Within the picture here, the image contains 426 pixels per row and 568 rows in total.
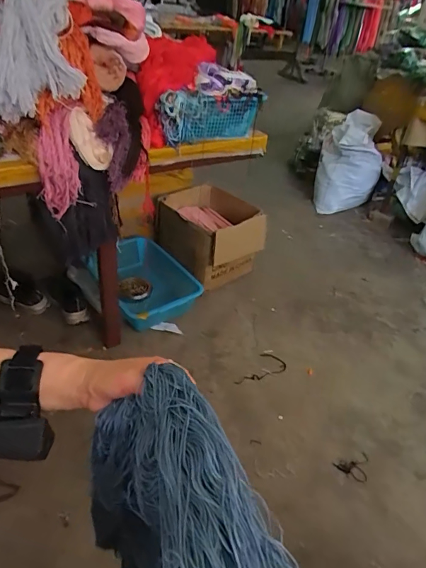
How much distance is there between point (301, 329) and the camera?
5.066 ft

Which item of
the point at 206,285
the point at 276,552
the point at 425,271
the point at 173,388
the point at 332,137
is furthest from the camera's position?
the point at 332,137

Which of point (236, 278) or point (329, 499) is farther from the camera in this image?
point (236, 278)

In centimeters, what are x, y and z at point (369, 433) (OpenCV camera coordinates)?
(45.0, 42.9, 117.2)

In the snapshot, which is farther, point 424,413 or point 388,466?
point 424,413

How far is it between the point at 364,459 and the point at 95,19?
1312 millimetres

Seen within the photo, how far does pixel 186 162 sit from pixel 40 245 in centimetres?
102.9

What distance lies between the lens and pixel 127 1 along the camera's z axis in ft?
3.09

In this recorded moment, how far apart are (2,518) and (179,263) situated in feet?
3.21

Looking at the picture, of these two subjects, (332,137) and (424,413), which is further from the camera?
(332,137)

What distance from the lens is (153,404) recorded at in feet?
1.10

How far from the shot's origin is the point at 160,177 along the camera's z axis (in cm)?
176.7

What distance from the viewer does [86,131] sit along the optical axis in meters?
0.89

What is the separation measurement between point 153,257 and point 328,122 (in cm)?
140.7

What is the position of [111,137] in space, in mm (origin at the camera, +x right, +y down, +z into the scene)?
(-226, -325, 905)

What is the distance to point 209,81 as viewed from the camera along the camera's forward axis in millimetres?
1035

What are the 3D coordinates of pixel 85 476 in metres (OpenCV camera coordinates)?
(-0.311, 0.470, 0.994)

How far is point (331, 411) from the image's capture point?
123.7 cm

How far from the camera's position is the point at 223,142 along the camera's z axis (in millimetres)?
1132

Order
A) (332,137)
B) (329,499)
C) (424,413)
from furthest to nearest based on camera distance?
1. (332,137)
2. (424,413)
3. (329,499)

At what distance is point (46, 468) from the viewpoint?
39.38 inches

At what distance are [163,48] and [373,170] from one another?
151.0 cm

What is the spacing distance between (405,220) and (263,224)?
1.06m
